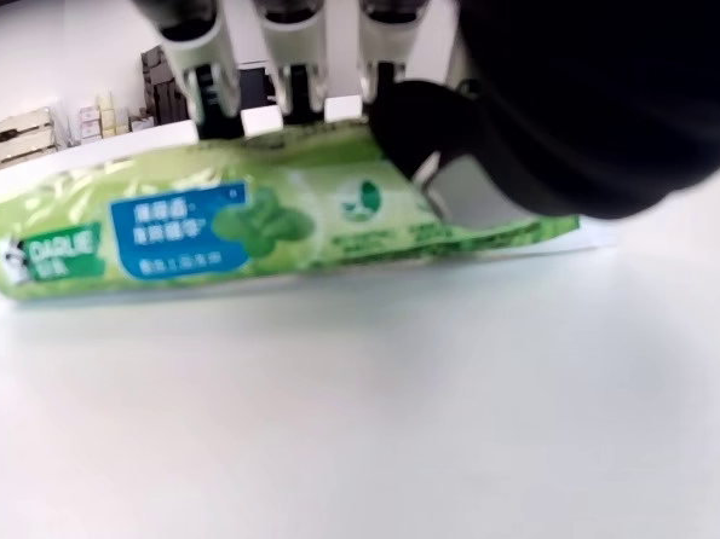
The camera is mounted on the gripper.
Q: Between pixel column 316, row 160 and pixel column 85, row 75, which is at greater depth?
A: Pixel column 85, row 75
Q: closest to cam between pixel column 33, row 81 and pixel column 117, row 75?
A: Pixel column 33, row 81
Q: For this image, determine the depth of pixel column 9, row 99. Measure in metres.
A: 4.47 m
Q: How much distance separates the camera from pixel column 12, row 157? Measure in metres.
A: 4.69 m
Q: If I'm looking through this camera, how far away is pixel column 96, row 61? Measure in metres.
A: 5.11 m
